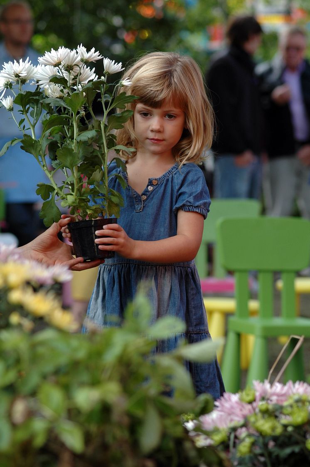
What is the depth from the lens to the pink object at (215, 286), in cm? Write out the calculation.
Edges: (200, 285), (234, 284)
True span parallel to the image plane ≈ 20.7 cm
Apparent span = √((234 − 200)² + (285 − 284)²) = 34 px
Focal length ≈ 1360 px
Distance = focal length × true span / apparent span = 1360 × 20.7 / 34 = 828.0 cm
